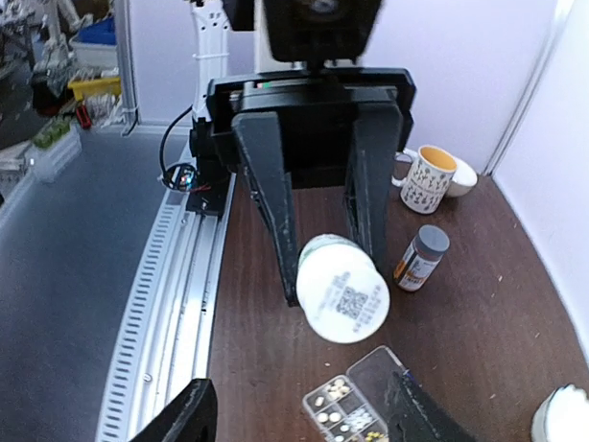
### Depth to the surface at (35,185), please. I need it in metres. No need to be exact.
0.54 m.

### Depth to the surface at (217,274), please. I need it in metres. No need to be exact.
0.48 m.

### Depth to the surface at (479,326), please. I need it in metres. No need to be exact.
0.47 m.

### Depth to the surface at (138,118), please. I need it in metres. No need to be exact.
0.73 m.

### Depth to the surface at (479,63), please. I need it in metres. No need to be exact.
0.65 m.

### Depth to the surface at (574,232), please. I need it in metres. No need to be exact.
0.54 m.

